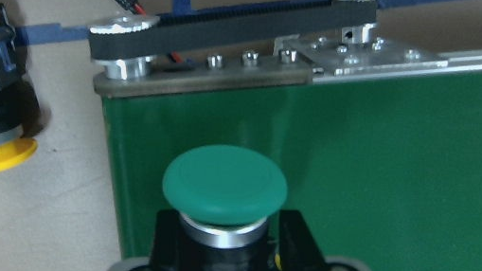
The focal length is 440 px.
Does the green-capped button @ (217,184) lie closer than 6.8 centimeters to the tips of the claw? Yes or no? yes
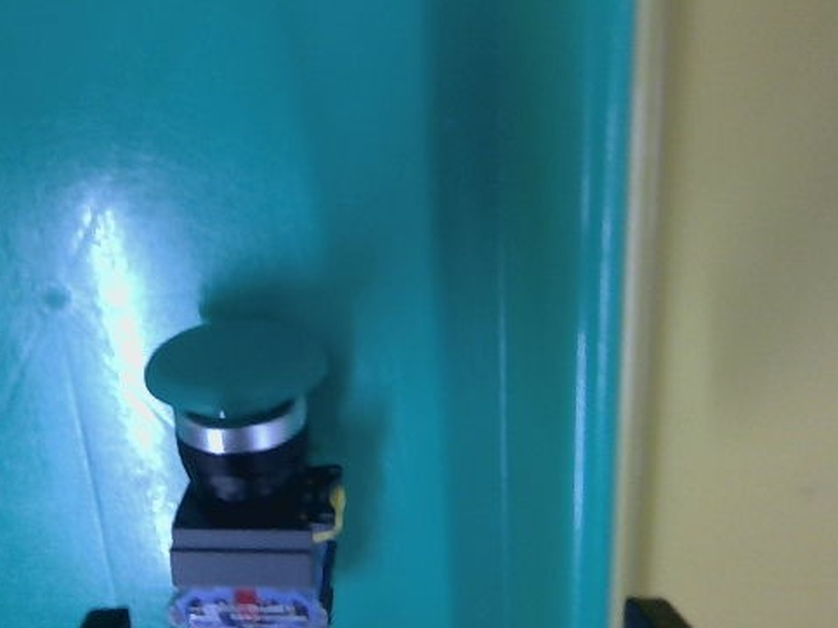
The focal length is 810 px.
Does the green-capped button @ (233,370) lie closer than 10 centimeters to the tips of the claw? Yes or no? yes
